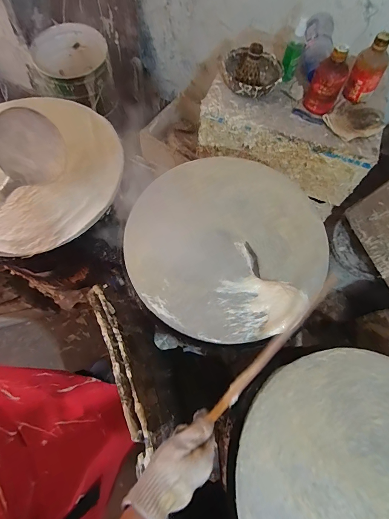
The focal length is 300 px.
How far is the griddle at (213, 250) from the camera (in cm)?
56.9
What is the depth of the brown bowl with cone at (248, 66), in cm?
71.1
